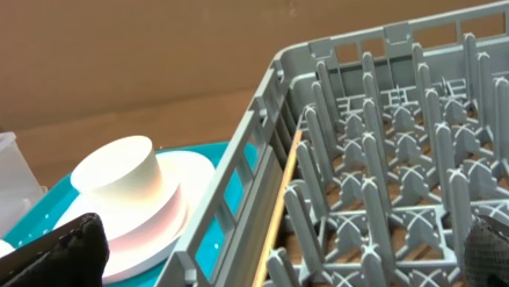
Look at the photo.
What lateral correction lines the TCP up with the dish rack at (497, 126)? Round it. Spell it out. Eighteen centimetres right
Along the approach axis, how far is the dish rack at (497, 126) ahead of the jaws? Round it. Spell it out. Twenty-one centimetres
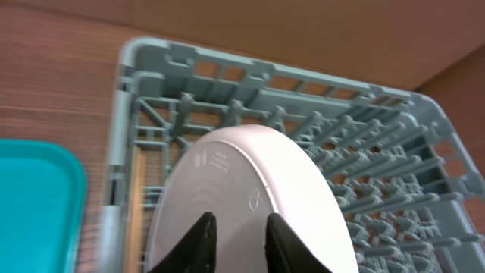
What lateral correction lines the TCP up with the teal tray at (42, 177)? Round it. Spell it out. Nineteen centimetres left
Along the approach axis, how far is the teal tray at (42, 177) ahead of the jaws? Round it. Spell it out. Thirteen centimetres
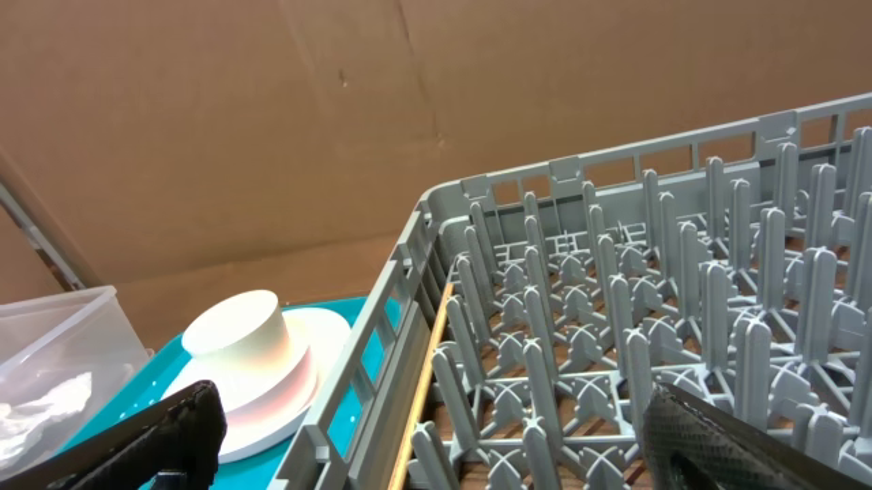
What lateral correction lines the TCP up with the dish rack at (683, 279)? Round it. Spell it out. Eighteen centimetres right
Along the approach axis, how far is the dish rack at (683, 279) ahead of the jaws? Round it. Spell it out. Twenty-one centimetres
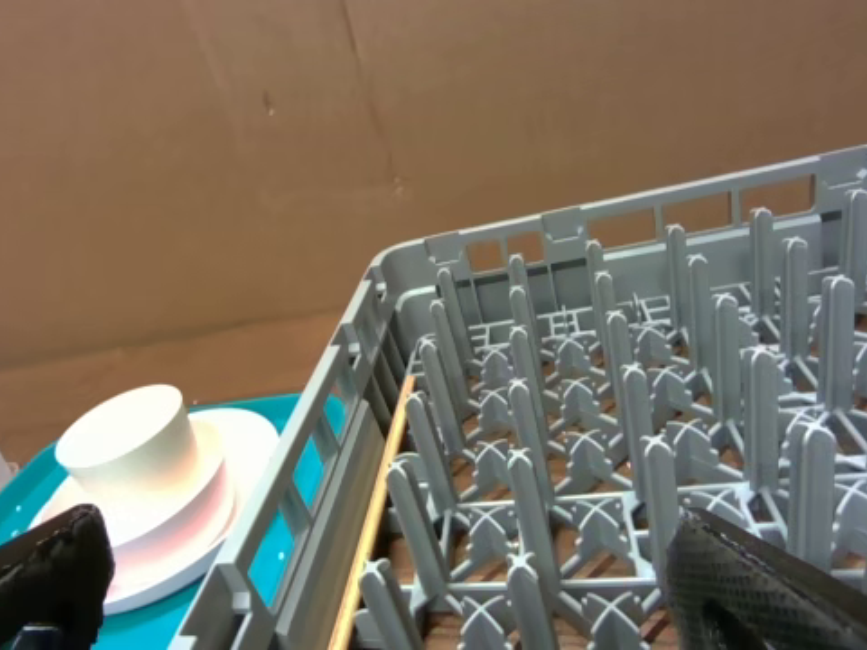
What lateral correction lines the TCP up with the dish rack at (719, 369)? Round it. Spell it out. Eighteen centimetres right
Along the approach axis, how far is the dish rack at (719, 369) ahead of the jaws? Round it. Spell it out. Twenty-one centimetres
